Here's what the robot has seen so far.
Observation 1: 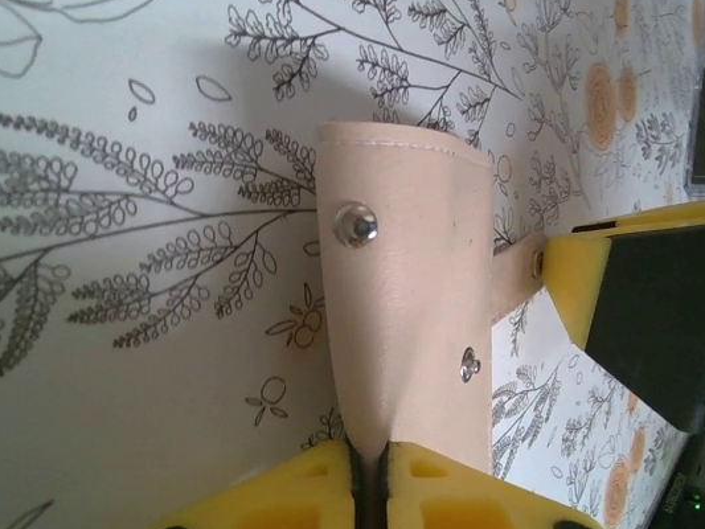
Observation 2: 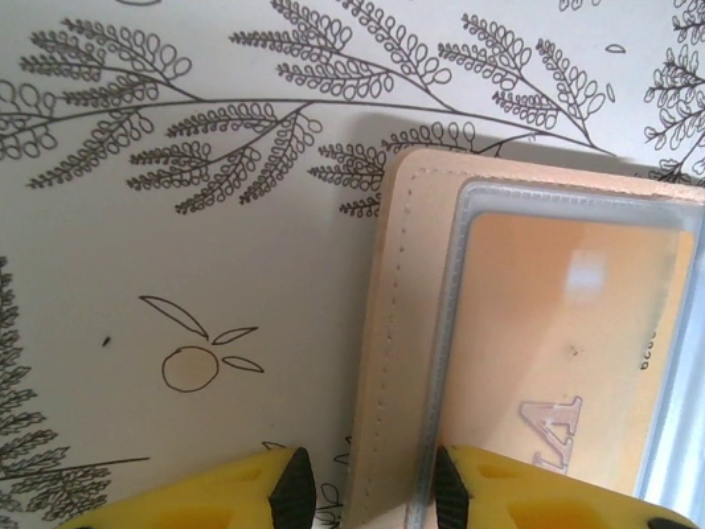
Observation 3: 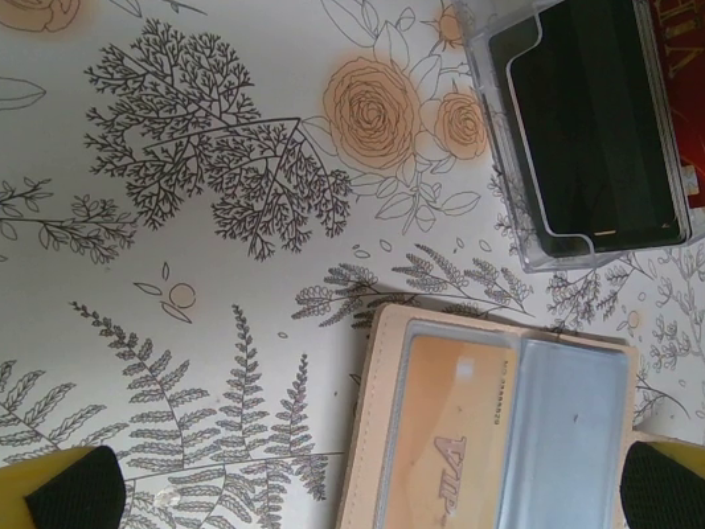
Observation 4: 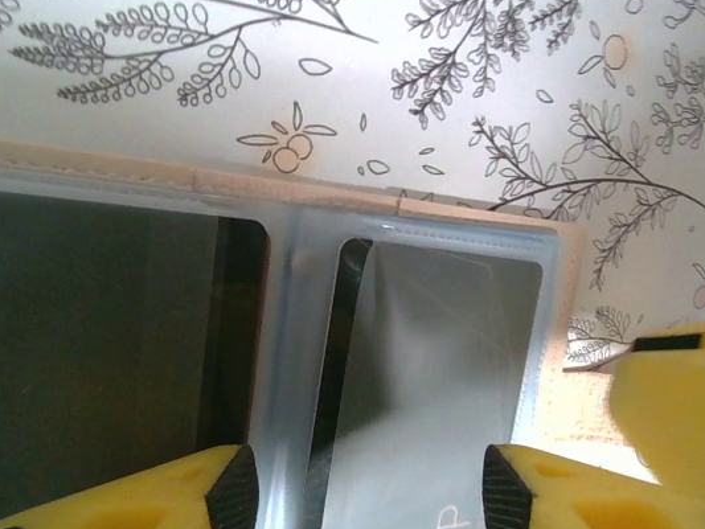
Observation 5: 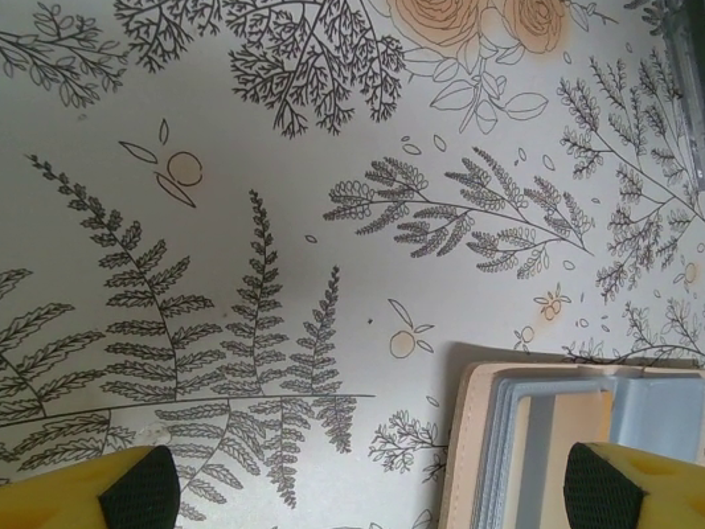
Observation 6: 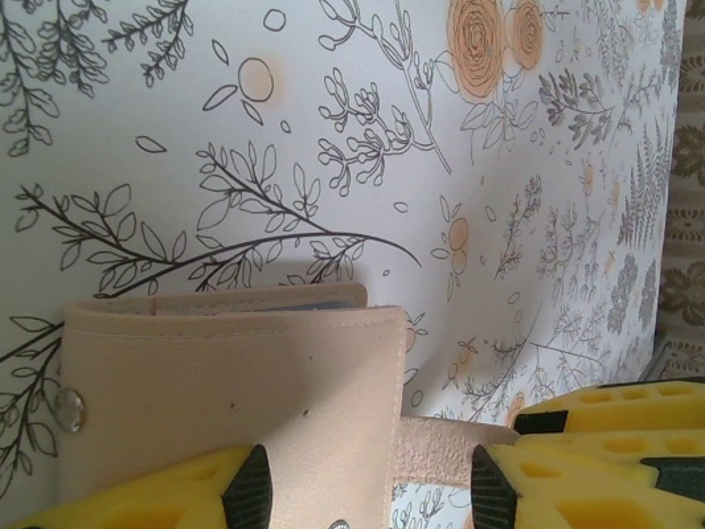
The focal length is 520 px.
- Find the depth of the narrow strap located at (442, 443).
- 13.3 cm, roughly.
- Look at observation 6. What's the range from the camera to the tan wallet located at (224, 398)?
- I'd say 8.9 cm.
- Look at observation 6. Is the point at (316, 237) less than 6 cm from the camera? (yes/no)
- No
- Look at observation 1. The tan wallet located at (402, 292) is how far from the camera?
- Approximately 9.6 cm.
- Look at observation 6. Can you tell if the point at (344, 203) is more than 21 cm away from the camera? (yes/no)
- No
